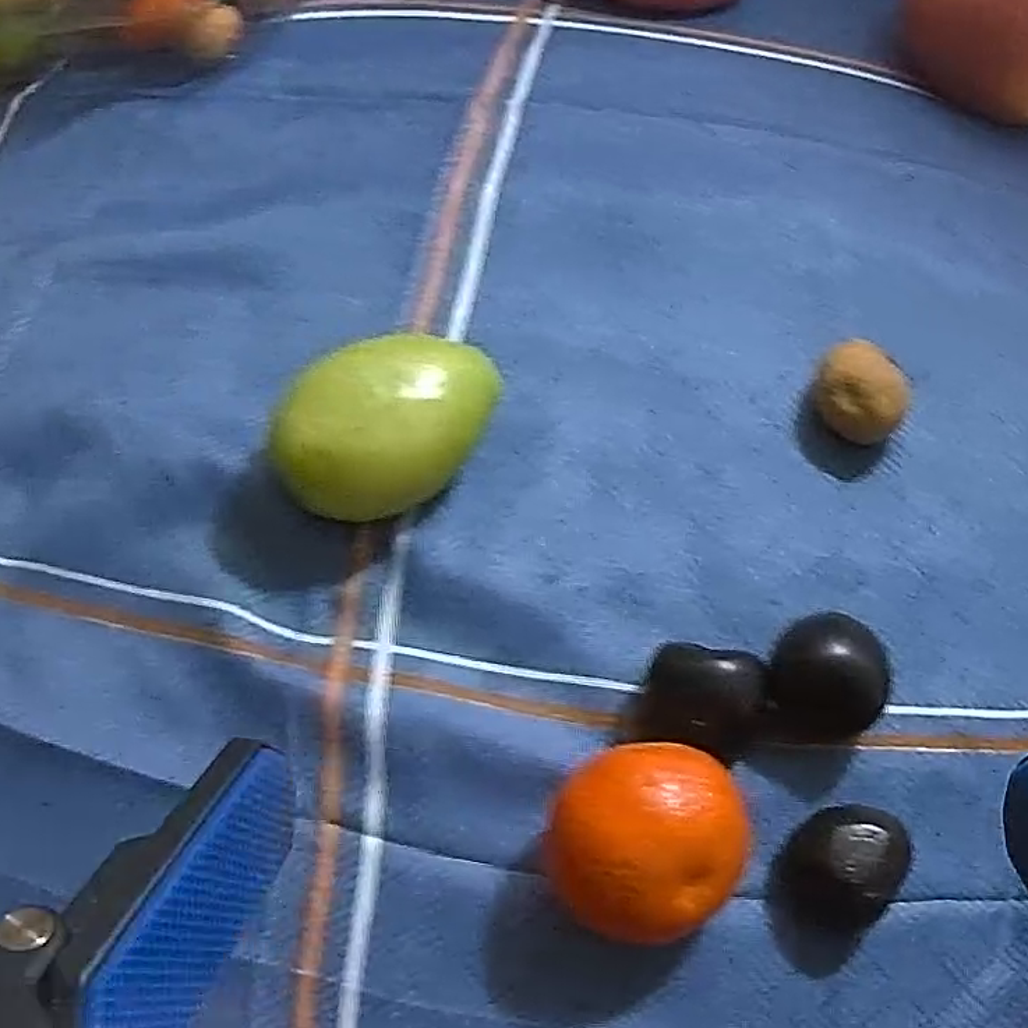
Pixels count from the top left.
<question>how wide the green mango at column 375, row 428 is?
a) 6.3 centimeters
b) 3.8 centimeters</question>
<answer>b</answer>
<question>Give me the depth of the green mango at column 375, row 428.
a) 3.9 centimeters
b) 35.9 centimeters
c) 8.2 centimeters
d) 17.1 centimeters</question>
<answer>d</answer>
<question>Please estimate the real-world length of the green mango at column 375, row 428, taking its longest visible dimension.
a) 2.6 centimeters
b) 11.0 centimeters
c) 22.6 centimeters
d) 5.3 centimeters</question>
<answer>d</answer>
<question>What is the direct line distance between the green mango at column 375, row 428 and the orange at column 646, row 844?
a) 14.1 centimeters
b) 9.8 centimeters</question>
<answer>b</answer>
